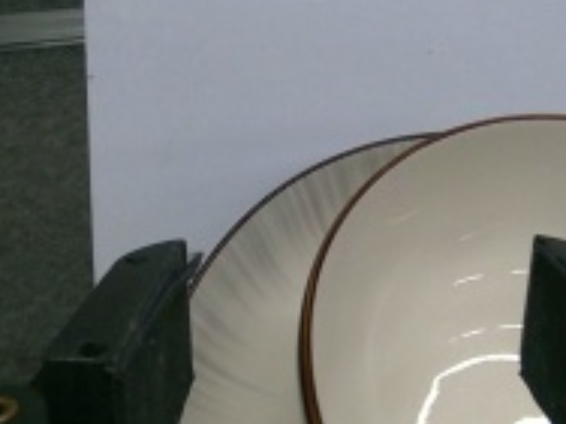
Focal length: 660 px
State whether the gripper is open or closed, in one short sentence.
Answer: The gripper is open.
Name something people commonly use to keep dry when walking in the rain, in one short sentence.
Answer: People commonly use an umbrella to keep dry in the rain.
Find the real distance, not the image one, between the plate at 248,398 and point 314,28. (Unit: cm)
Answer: 16.3 centimeters
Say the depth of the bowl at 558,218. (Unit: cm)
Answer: 15.8 centimeters
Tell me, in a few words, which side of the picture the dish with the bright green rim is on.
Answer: No green rim; the rims are brown.
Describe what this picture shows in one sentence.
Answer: Two pale, brown-rimmed dishes, one overlapping the other, sit on a white surface between the dark jaws of a gripper.
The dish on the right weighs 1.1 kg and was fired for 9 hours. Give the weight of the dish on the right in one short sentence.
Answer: The dish on the right weighs 1.1 kg.
